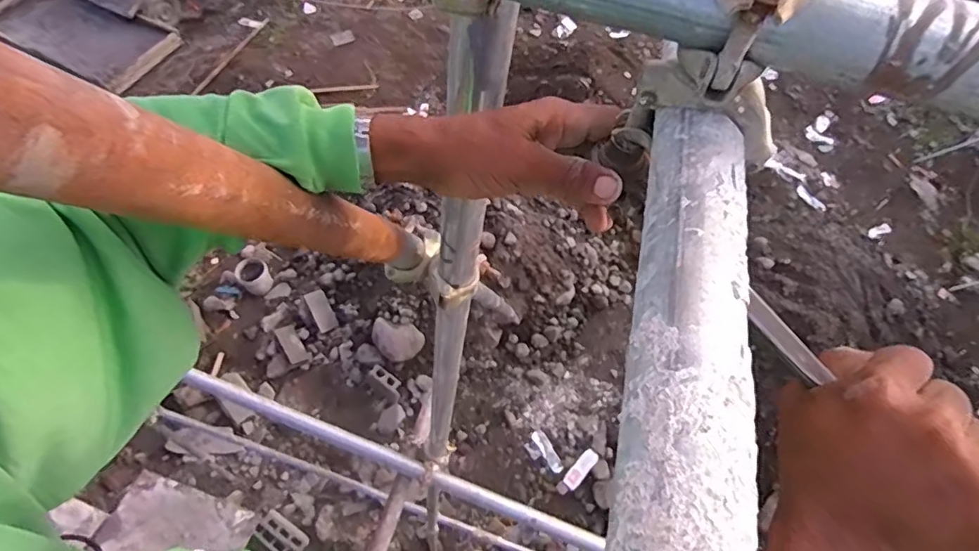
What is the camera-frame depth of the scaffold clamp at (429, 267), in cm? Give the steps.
Edge pixels: (399, 252), (476, 292)
Physical size across the line of sight ≈ 11.3 cm
Apparent size = √((476 − 399)² + (292 − 252)²) = 87 px
Focal length ≈ 550 px
Depth = focal length × physical size / apparent size = 550 × 11.3 / 87 = 71.4 cm
